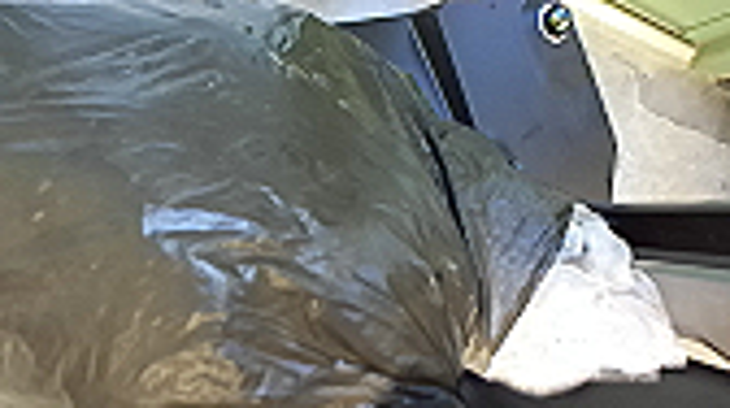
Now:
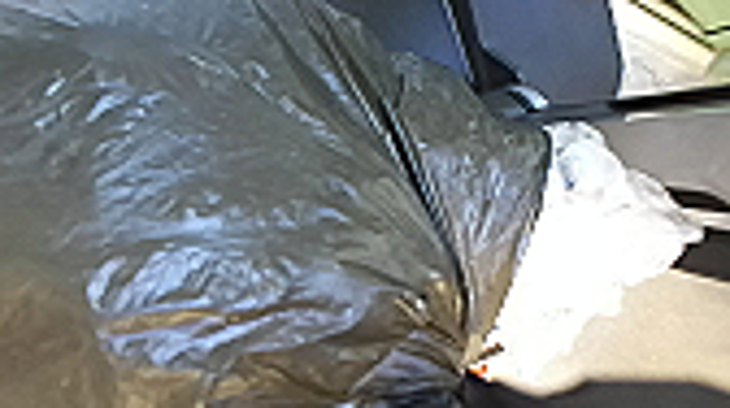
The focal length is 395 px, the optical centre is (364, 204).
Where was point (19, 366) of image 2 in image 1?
out of view
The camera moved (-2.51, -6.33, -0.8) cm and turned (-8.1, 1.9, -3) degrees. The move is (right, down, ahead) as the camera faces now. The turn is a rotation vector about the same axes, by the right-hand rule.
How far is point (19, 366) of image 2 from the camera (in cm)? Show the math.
Same point in image 1: out of view, so can't triangulate
Depth ≈ 10.9 cm
